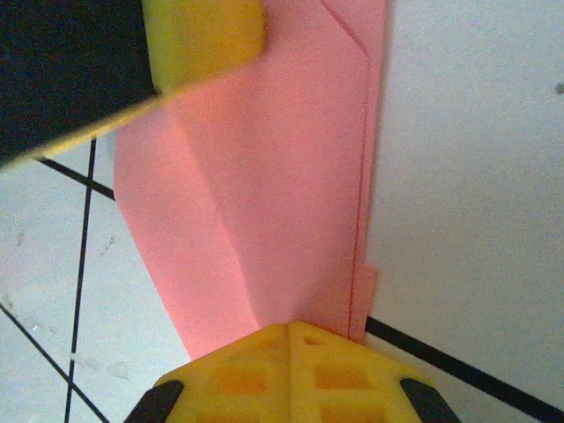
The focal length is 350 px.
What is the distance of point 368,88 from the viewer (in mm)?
79

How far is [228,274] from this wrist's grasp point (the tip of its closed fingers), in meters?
0.028

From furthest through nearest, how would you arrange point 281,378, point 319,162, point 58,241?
1. point 58,241
2. point 319,162
3. point 281,378

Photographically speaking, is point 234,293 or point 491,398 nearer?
point 491,398

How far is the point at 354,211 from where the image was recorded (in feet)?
0.272

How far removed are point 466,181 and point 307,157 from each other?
1.45 inches

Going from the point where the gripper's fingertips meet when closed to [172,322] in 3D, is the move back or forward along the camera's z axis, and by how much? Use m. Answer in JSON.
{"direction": "forward", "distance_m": 0.029}

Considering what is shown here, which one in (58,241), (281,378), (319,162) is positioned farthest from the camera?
(58,241)

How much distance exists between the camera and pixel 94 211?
0.473 feet

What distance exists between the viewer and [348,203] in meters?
0.083

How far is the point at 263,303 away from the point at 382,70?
2.67 inches

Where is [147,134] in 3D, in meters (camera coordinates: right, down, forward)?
(-0.047, -0.028, 0.121)

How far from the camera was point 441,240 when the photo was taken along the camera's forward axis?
0.239 feet

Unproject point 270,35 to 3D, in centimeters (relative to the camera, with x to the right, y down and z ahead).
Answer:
(-0.3, -4.6, 9.0)

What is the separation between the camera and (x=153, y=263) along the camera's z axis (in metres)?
0.126

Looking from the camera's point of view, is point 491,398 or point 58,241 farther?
point 58,241

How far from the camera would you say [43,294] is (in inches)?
6.96

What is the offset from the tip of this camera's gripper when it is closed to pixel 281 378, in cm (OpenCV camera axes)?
(-0.2, -0.4, -2.9)

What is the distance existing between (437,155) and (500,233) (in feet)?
0.064

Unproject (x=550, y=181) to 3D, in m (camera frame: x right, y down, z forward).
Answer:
(0.049, -0.006, 0.062)

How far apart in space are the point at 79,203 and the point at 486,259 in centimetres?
15.3

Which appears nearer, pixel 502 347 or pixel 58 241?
pixel 502 347

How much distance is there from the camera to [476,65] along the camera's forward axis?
0.067 meters

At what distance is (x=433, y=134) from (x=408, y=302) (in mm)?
37

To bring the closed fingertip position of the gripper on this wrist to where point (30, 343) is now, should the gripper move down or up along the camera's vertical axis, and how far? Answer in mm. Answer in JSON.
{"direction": "down", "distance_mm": 36}

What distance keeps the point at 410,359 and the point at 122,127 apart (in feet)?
0.396

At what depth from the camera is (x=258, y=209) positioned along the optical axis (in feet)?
0.321
